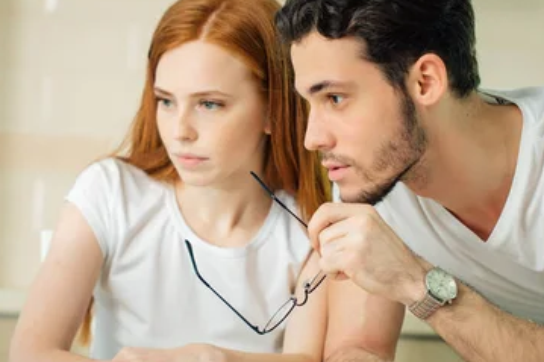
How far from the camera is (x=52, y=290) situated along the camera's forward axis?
1.69m

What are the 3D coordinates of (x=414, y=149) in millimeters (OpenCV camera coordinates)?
(207, -46, 1578)

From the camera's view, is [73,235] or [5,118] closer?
[73,235]

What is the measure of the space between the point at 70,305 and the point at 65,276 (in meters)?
0.05

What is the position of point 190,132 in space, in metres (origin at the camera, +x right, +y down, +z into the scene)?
(-0.13, -0.08, 1.72)

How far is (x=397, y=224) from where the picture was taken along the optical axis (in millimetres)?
1652

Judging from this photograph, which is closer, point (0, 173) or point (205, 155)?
point (205, 155)

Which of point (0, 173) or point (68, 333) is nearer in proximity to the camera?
point (68, 333)

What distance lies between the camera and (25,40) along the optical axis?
295cm

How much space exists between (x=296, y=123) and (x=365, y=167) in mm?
309

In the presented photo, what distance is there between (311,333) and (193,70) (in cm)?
46

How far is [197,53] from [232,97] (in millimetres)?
91

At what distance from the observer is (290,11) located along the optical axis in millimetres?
1589

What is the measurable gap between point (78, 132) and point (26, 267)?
394mm

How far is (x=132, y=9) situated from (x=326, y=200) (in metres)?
1.32

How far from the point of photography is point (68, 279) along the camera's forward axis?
5.61 ft

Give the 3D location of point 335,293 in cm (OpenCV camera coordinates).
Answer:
(10, 17, 168)

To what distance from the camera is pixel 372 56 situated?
60.1 inches

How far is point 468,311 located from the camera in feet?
4.37

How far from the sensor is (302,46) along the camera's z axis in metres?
1.56

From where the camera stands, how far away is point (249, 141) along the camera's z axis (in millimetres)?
1784
